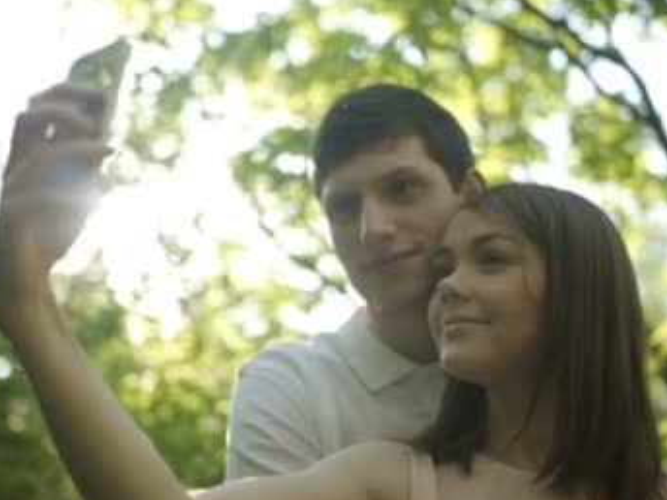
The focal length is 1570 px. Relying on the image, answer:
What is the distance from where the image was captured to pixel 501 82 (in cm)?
607

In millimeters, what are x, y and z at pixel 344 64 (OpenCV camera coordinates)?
(39, -684, 5796)

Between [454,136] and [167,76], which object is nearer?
[454,136]

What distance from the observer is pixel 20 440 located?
39.6 ft

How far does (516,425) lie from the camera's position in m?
2.37

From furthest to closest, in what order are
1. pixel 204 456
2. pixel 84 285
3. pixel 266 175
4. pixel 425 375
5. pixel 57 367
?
pixel 84 285 > pixel 204 456 > pixel 266 175 > pixel 425 375 > pixel 57 367

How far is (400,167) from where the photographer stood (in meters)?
2.94

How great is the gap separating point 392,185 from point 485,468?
774 mm

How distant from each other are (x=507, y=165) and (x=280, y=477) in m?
3.85

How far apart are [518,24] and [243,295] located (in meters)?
1.89

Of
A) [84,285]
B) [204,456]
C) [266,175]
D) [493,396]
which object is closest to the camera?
[493,396]

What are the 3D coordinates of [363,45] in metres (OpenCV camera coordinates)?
(0.11, -0.75, 5.77)

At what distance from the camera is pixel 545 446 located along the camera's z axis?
2359 millimetres

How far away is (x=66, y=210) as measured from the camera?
5.37 ft

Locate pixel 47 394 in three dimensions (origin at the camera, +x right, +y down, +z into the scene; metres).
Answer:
(-0.31, 0.16, 1.70)

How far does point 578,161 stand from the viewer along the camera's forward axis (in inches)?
227

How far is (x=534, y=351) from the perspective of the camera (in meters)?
2.35

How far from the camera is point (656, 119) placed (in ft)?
17.2

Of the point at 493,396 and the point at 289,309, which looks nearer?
the point at 493,396

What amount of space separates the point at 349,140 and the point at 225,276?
3.69 m

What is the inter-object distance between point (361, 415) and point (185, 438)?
4.31 meters

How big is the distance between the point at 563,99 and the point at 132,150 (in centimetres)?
168

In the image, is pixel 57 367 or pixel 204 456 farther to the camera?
pixel 204 456
